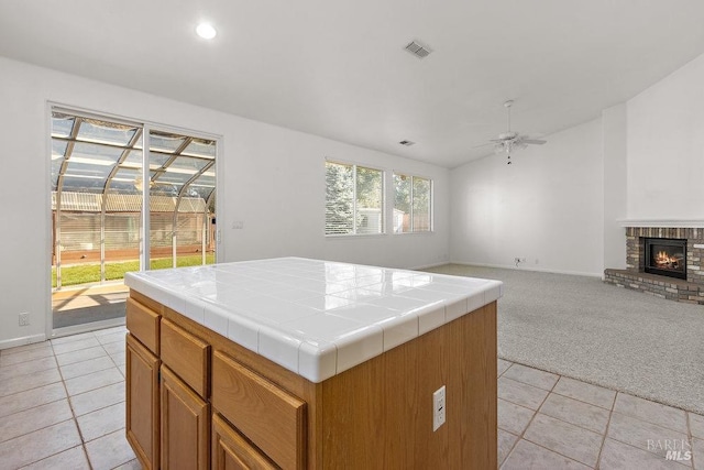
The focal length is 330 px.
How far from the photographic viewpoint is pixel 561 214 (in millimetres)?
7109

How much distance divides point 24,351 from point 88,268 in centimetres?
370

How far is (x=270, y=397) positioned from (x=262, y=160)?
4499mm

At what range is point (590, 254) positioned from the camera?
22.1 feet

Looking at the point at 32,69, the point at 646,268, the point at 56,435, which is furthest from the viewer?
the point at 646,268

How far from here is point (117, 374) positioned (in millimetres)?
2453

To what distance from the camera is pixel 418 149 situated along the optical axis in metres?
7.05

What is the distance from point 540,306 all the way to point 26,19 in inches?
231

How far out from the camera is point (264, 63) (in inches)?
137

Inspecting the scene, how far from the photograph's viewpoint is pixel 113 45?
2914mm

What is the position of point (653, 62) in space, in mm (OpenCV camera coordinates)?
(4140, -2368, 4500)

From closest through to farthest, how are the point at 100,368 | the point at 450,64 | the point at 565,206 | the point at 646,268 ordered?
the point at 100,368 → the point at 450,64 → the point at 646,268 → the point at 565,206

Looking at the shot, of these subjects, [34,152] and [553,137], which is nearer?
[34,152]

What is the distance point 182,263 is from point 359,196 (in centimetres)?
374

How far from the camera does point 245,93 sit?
3.99 meters

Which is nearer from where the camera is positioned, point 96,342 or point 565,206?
point 96,342

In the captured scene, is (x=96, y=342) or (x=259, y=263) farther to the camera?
(x=96, y=342)

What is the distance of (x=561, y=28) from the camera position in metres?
3.47

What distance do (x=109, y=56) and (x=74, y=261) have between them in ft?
13.9

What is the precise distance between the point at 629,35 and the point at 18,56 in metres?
6.30

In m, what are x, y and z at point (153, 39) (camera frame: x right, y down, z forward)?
(-1.76, -1.73, 2.91)

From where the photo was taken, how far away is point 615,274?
564 cm

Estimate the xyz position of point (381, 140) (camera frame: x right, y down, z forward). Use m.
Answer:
(0.56, -1.80, 6.25)
